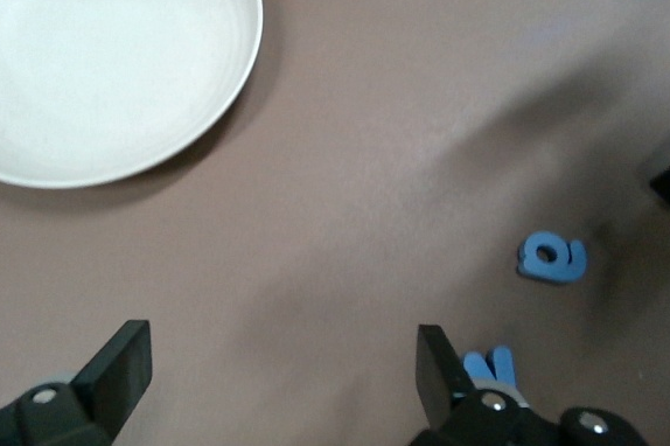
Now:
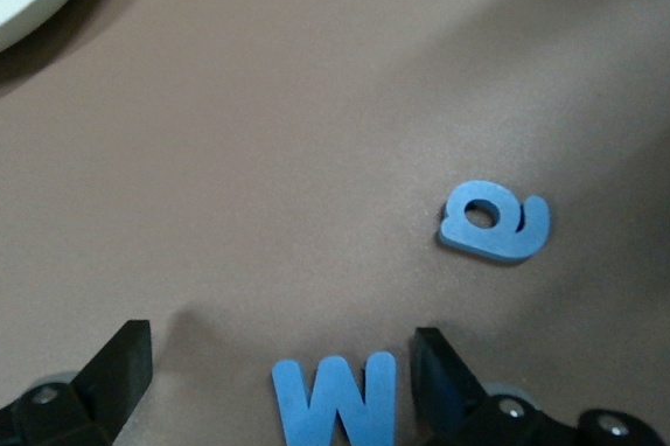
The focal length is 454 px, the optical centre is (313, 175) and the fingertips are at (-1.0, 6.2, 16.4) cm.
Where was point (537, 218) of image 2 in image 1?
[579, 256]
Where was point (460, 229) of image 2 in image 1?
[533, 263]
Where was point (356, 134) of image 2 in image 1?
[438, 198]
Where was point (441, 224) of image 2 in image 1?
[523, 261]
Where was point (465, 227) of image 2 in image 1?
[536, 262]
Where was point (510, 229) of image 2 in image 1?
[563, 263]
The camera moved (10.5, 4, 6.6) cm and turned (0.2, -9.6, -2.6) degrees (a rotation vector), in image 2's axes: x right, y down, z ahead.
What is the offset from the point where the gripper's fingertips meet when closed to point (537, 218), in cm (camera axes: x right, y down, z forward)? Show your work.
Match in image 1: (579, 256)
Lens distortion: small
With the camera's turn undone = (579, 256) rotated by (-0.2, 9.6, 2.6) degrees = (689, 283)
Shift in x = 689 - 537 = 152 px
Pixels from centre = 689 - 313 = 376 px
Depth = (focal length × move right - pixels from centre × move ahead) / shift = (454 × 10.5 - 376 × 6.6) / 152 = (4767 - 2481.6) / 152 = 2285.4 / 152 = 15.0 cm
Right of the camera = (x - centre x) × depth / focal length = (537 - 313) × 15.0 / 454 = 7.4 cm
Down from the camera = (y - centre y) × depth / focal length = (218 - 175) × 15.0 / 454 = 1.4 cm
Offset = (right, down, depth) - fingertips = (7.4, 1.4, 15.0) - (-1.0, 6.2, 16.4) = (8.4, -4.8, -1.4) cm
Would the fingertips close on that exact spot? no
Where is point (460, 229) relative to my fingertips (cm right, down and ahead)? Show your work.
Match in image 1: (533, 263)
Lens distortion: small
With the camera's turn undone = (533, 263) rotated by (-0.2, 9.6, 2.6) degrees = (632, 287)
Shift in x = 632 - 460 = 172 px
Pixels from centre = 632 - 313 = 319 px
Depth = (focal length × move right - pixels from centre × move ahead) / shift = (454 × 10.5 - 319 × 6.6) / 172 = (4767 - 2105.4) / 172 = 2661.6 / 172 = 15.5 cm
Right of the camera = (x - centre x) × depth / focal length = (460 - 313) × 15.5 / 454 = 5.0 cm
Down from the camera = (y - centre y) × depth / focal length = (229 - 175) × 15.5 / 454 = 1.8 cm
Offset = (right, down, depth) - fingertips = (5.0, 1.8, 15.5) - (-1.0, 6.2, 16.4) = (6.0, -4.4, -0.9) cm
Would the fingertips close on that exact spot? no
